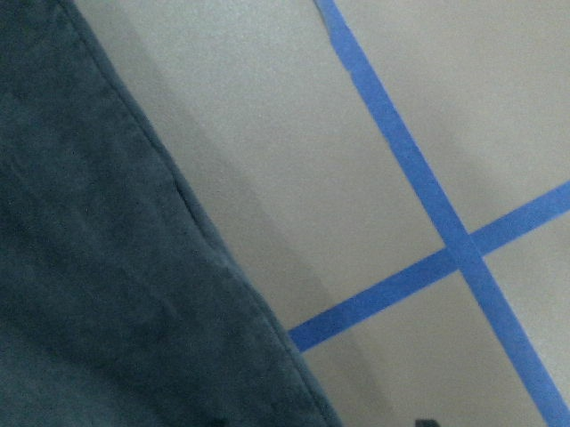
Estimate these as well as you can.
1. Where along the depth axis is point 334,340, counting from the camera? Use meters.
approximately 0.162 meters
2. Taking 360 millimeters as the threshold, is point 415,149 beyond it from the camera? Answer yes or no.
no
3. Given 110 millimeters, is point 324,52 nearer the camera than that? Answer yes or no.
no
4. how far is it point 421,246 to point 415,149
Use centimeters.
approximately 3.9 centimeters
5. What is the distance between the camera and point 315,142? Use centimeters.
approximately 17.0 centimeters
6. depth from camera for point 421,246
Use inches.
approximately 6.4 inches
